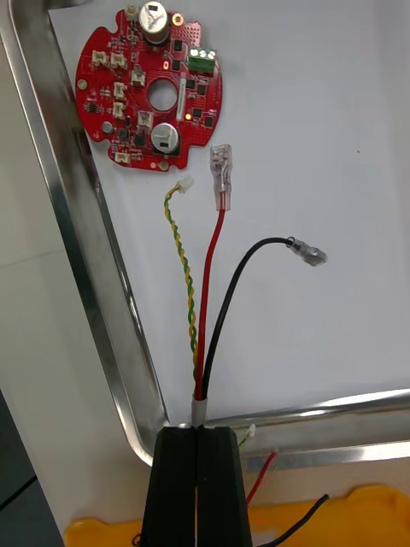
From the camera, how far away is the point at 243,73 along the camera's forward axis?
204 millimetres

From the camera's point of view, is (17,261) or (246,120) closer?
(246,120)

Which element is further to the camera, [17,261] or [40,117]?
[17,261]

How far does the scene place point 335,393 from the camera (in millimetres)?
240

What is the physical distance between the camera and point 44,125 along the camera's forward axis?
7.83 inches

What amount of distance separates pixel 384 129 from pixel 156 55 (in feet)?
0.475

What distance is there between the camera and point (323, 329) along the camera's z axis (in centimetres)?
23.1

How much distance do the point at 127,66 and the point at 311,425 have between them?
268 millimetres

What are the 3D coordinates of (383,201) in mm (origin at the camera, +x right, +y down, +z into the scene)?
(117, -45, 209)

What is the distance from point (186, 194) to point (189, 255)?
4.1cm

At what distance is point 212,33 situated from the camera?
0.202m

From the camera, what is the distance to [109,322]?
22.5cm

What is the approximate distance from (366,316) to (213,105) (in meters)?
0.170

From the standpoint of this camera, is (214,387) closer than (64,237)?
No

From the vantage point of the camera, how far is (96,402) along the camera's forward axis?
0.274 m

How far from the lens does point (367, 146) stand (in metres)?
0.204

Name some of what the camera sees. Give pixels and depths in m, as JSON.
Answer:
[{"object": "round red circuit board", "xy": [154, 85], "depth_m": 0.209}, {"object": "metal tray", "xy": [77, 214], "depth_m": 0.211}]

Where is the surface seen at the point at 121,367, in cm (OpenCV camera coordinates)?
(-5.2, 6.4, 22.9)
